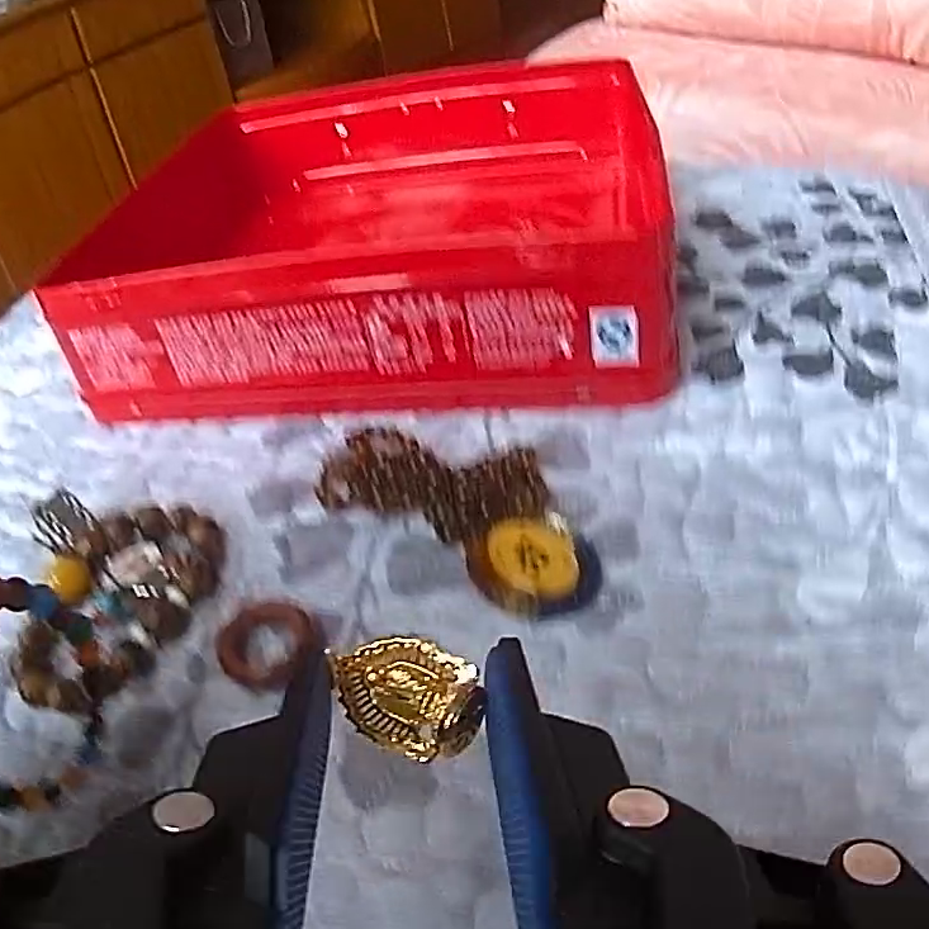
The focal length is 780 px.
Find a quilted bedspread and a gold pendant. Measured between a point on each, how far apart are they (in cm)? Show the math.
Quilted bedspread: pixel (882, 608), depth ≈ 18.3 cm
Gold pendant: pixel (417, 700), depth ≈ 11.8 cm
Offset in the image plane ≈ 12.9 cm
Depth offset = 18.3 - 11.8 = 6.5 cm
Total distance = sqrt(offset in the image plane^2 + depth offset^2) = sqrt(12.9^2 + 6.5^2) = 14.4 cm
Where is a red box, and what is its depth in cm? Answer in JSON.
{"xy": [368, 254], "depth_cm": 24.3}
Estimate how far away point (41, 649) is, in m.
0.227
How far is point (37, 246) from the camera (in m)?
1.525
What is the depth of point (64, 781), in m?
0.193
